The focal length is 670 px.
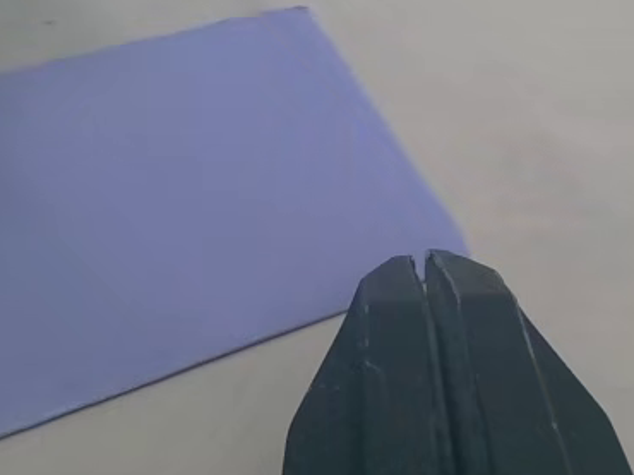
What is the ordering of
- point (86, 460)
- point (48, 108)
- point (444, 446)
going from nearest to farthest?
point (444, 446)
point (86, 460)
point (48, 108)

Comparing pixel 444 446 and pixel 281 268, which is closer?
pixel 444 446

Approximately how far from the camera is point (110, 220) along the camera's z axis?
0.359ft

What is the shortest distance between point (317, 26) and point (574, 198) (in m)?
0.065

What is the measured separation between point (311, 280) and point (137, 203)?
0.032 m

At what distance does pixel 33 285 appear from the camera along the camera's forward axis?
102mm

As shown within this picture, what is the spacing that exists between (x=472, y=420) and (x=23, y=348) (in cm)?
6.5

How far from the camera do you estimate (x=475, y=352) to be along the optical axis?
0.067 meters

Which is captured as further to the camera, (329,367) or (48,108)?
(48,108)

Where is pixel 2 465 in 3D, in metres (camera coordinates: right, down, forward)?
(-0.040, 0.029, 0.090)

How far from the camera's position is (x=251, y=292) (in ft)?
0.337

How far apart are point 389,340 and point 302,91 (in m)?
0.072

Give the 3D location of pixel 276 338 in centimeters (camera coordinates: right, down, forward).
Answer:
(-0.6, 1.5, 9.9)

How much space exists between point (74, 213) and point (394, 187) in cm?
5.3

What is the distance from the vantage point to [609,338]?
3.99 inches

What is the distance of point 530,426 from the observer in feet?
0.200

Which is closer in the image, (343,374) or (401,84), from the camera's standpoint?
(343,374)

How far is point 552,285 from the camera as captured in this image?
0.349 ft

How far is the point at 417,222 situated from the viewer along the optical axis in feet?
0.368

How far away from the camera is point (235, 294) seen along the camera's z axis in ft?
0.336

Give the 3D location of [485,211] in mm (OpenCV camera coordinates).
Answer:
(29, -4, 114)

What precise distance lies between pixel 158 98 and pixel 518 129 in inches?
2.71

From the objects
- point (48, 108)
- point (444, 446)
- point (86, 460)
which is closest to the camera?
point (444, 446)
